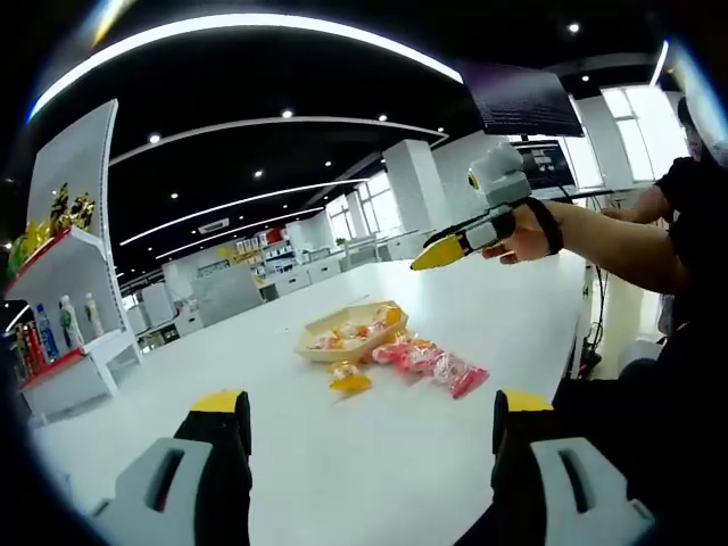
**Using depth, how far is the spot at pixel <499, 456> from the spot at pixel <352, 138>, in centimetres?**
approx. 462.0 cm

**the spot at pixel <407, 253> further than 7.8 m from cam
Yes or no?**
no

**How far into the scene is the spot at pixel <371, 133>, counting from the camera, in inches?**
approx. 151.4 in

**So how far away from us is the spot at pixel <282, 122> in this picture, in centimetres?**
approx. 271.9 cm

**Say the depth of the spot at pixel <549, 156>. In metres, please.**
approx. 0.722 m

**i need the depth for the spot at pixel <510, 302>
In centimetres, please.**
approx. 38.1 cm

